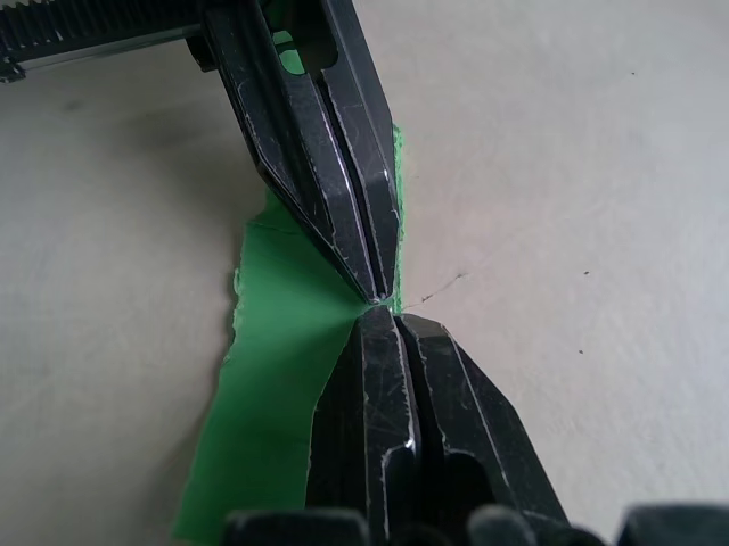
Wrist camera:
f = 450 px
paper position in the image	(275, 342)
